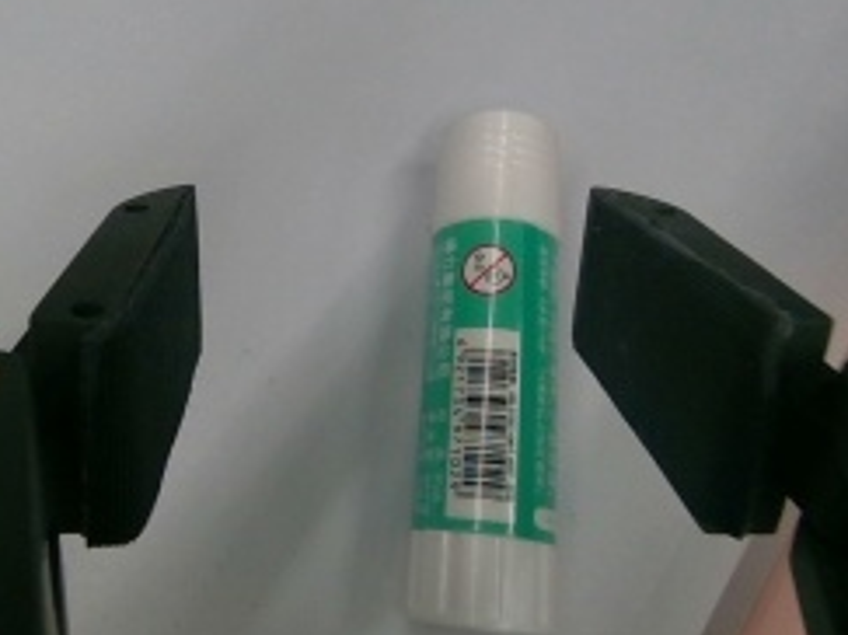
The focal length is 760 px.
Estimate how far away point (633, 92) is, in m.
0.19
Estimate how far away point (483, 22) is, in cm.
19.3
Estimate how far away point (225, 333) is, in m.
0.15
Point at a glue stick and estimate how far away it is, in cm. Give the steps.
Location: (483, 455)
Opposite edges: (425, 372), (551, 373)
Size in pixels = √((551 − 425)² + (373 − 372)²) = 126 px
Real size ≈ 2.2 cm
Distance from the camera = focal length × real size / size in pixels = 760 × 2.2 / 126 = 13.3 cm
